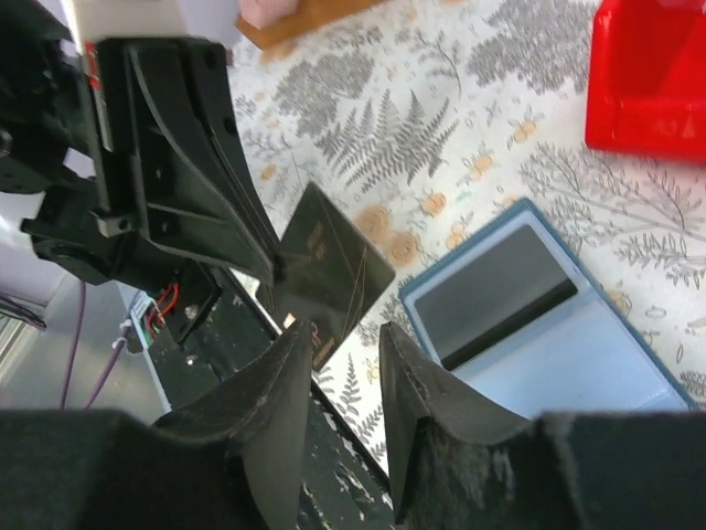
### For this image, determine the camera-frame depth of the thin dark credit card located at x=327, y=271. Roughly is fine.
Somewhere near 21 cm.

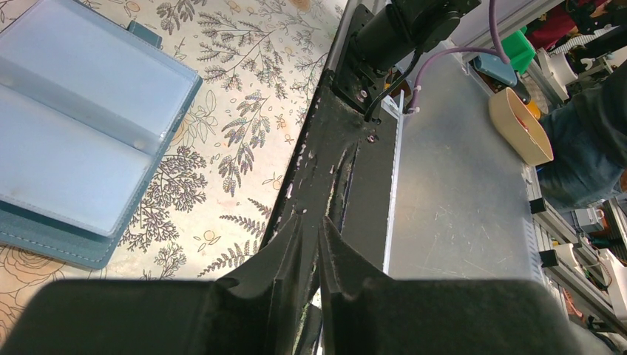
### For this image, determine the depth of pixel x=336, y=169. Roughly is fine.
Somewhere near 32 cm.

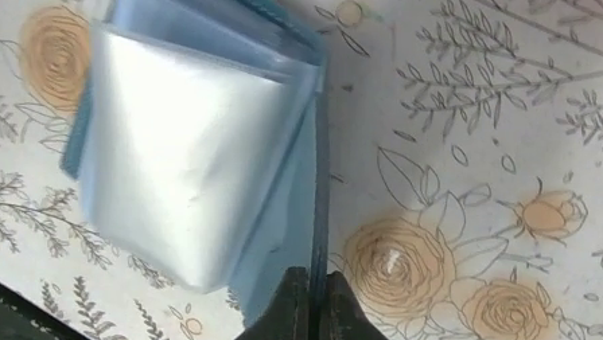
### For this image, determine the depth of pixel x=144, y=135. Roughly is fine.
Somewhere near 18 cm.

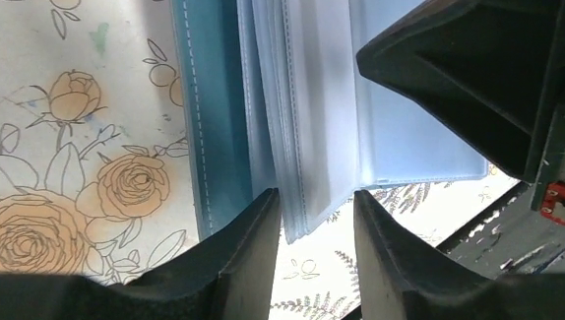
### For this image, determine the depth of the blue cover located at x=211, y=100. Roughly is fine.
Somewhere near 14 cm.

